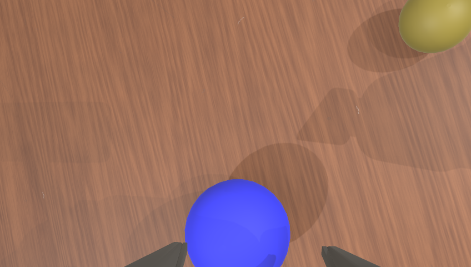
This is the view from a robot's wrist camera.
fingertip move to the ball located at [435, 24] - 0.10 m right, 0.10 m up, 0.06 m forward
lateral correction for the surface at [267, 4] - right
closer to gripper tips (the ball located at [237, 227], the surface at [210, 195]) - the ball located at [237, 227]
lateral correction for the surface at [18, 158] - 0.21 m left
